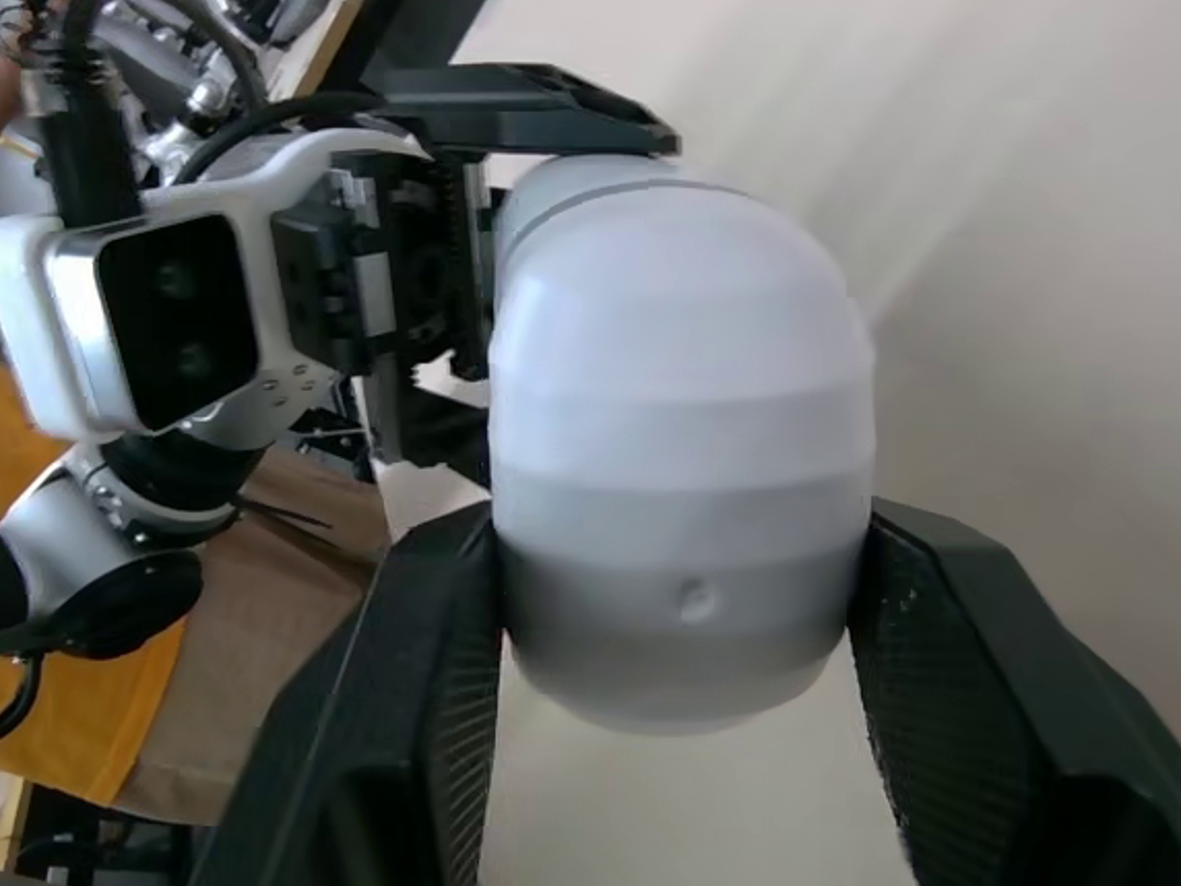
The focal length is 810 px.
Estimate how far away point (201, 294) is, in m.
0.173
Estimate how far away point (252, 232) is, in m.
0.182
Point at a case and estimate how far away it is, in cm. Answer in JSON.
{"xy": [684, 486], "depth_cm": 7.7}
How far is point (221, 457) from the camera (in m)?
0.310
